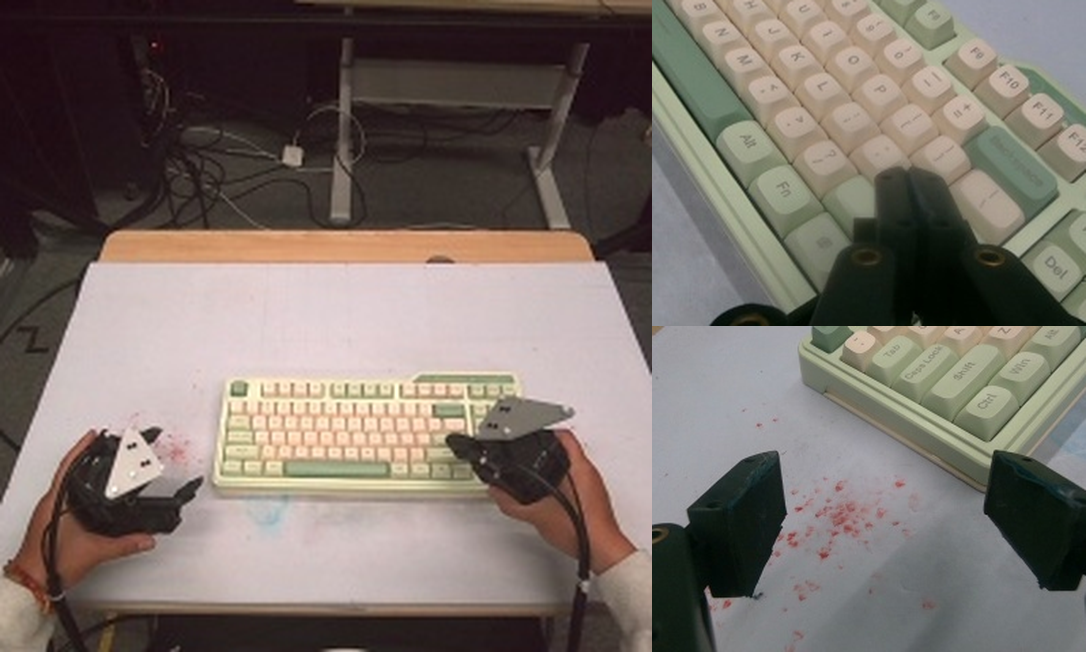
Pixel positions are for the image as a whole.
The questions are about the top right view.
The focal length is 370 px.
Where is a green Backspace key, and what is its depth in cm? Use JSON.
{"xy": [1010, 165], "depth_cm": 13.8}
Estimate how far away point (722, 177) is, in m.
0.132
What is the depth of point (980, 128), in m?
0.148
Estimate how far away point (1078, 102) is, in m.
0.167
